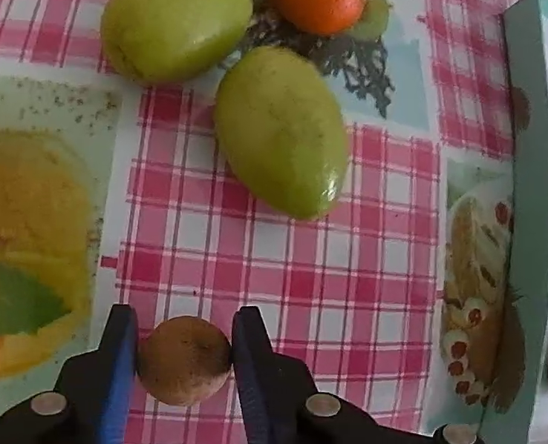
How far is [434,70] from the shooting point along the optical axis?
0.194m

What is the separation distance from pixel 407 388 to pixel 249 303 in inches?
3.00

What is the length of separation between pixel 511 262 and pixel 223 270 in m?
0.136

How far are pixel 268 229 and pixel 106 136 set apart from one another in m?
0.062

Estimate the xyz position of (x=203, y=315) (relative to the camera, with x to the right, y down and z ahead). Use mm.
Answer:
(-22, 30, 142)

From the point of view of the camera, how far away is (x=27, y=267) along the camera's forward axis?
12.3 cm

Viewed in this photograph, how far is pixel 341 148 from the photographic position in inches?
5.20

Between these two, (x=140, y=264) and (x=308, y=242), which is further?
(x=308, y=242)

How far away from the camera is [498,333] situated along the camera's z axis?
19.1 cm

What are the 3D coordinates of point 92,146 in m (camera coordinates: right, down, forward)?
(-0.057, -0.024, 0.135)

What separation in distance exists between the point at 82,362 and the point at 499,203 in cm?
18.8

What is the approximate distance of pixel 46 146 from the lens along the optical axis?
0.425 feet

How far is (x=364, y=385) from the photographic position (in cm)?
16.1

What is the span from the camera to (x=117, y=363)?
0.092 m

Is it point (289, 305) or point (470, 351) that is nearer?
point (289, 305)

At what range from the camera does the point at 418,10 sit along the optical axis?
0.645 ft

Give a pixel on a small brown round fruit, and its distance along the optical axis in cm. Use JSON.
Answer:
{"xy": [183, 360], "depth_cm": 11.7}
